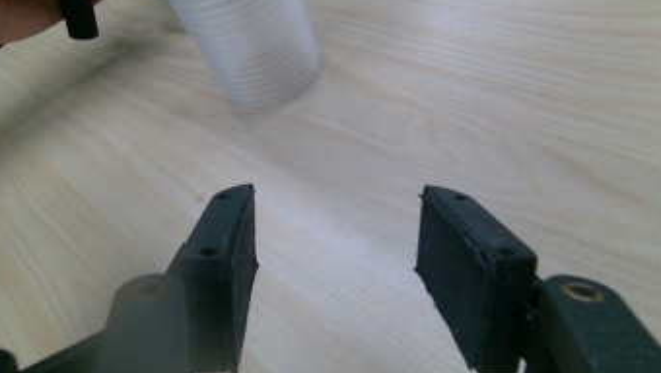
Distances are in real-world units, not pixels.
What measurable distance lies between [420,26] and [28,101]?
0.34 metres

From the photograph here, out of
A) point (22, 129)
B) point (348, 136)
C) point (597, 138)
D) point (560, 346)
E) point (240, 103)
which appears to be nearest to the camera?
point (560, 346)

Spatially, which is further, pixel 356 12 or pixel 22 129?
pixel 22 129

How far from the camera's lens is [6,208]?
280 millimetres

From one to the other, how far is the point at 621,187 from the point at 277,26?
180mm

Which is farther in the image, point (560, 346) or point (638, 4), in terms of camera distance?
point (638, 4)

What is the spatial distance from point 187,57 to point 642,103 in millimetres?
294

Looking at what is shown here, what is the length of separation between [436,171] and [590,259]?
72 mm

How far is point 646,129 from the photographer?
0.19 metres

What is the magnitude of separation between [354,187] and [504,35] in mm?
129

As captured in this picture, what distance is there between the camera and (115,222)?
244 millimetres

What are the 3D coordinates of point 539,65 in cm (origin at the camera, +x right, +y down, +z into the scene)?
(11.0, -6.4, 23.1)

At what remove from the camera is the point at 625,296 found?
157 mm

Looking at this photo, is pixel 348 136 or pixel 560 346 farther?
pixel 348 136

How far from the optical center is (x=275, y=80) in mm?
251

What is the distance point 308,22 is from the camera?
0.26m

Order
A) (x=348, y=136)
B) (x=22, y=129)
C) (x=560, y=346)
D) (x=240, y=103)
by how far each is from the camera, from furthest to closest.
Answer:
(x=22, y=129) > (x=240, y=103) > (x=348, y=136) > (x=560, y=346)

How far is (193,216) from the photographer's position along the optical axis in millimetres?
230

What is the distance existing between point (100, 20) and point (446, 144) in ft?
1.28

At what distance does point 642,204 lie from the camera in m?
0.17

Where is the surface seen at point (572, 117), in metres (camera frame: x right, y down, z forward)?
(0.113, -0.032, 0.206)

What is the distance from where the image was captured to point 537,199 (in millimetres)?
187

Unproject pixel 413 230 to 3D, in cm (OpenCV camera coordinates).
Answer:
(3.7, 2.0, 19.2)
